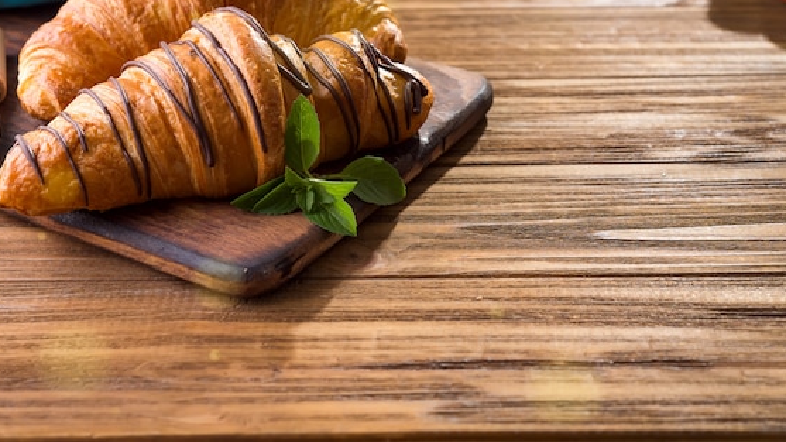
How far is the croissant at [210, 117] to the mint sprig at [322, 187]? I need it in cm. 4.8 cm.
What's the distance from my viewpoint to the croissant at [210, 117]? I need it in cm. 60.5 cm.
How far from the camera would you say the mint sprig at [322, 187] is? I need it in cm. 60.5 cm.
